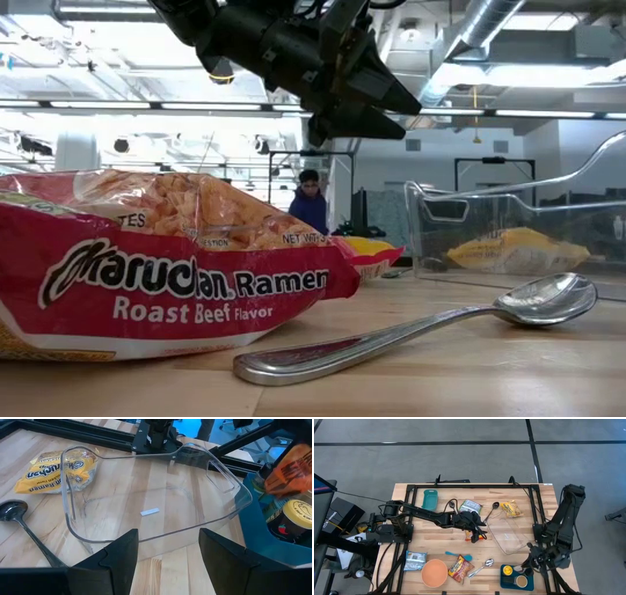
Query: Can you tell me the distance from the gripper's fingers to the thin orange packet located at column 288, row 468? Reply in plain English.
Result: Distance is 10.7 inches.
